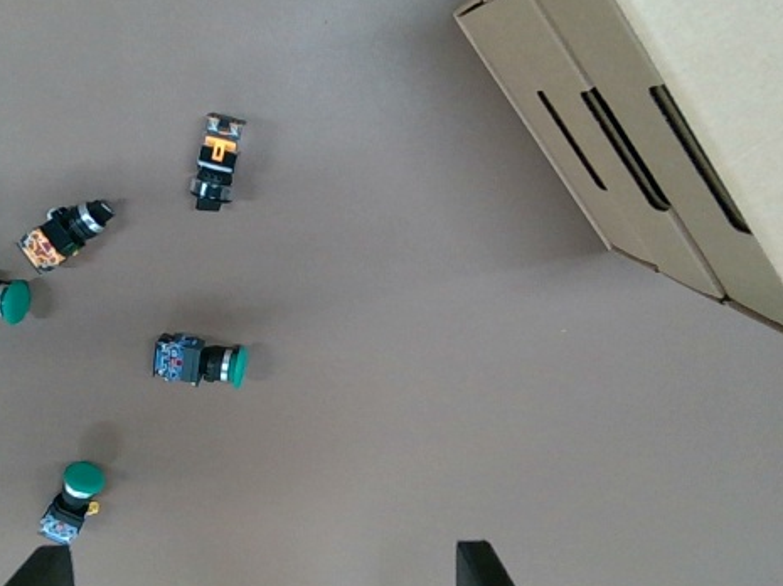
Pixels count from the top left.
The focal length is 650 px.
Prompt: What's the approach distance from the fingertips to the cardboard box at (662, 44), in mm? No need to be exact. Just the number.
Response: 138

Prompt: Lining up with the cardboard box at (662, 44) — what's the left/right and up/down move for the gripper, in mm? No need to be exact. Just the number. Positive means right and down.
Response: [167, -164]

